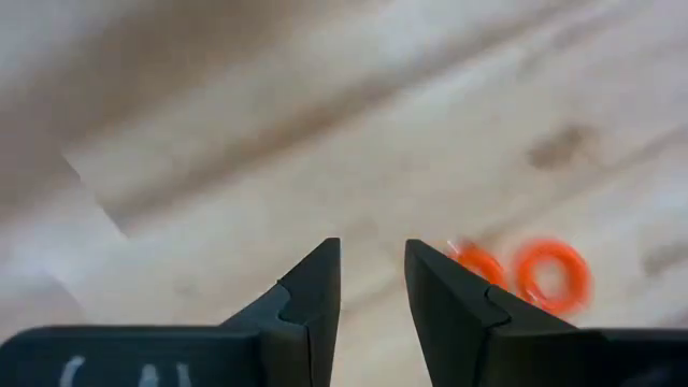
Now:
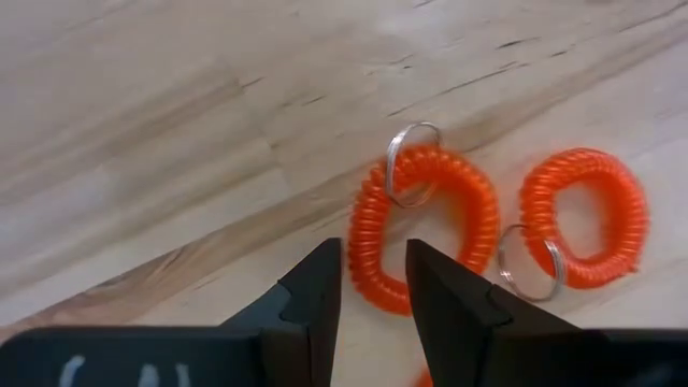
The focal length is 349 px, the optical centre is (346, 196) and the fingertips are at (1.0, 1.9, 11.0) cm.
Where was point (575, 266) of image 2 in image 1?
[547, 304]
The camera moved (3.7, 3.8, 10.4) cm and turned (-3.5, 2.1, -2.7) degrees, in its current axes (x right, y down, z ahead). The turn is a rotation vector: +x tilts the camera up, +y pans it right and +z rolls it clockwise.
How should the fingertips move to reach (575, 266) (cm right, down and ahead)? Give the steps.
Same point in image 1: (547, 304)
Lens distortion: small
With the camera's turn undone = (547, 304) rotated by (3.5, -2.1, 2.7) degrees = (522, 288)
Shift in x = 522 - 575 = -53 px
Pixels from centre = 522 - 346 = 176 px
Depth = (focal length * move right - pixels from centre * move ahead) / shift = (349 * 3.7 - 176 * 10.4) / (-53) = (1291.3 - 1830.4) / (-53) = -539.1 / (-53) = 10.2 cm
Right of the camera = (x - centre x) * depth / focal length = (575 - 346) * 10.2 / 349 = 6.7 cm
Down from the camera = (y - centre y) * depth / focal length = (266 - 196) * 10.2 / 349 = 2.0 cm
From the fingertips = (right, down, depth) - fingertips = (6.7, 2.0, 10.2) - (1.0, 1.9, 11.0) = (5.7, 0.1, -0.8) cm
If I closed now, would that point be between the fingertips? no
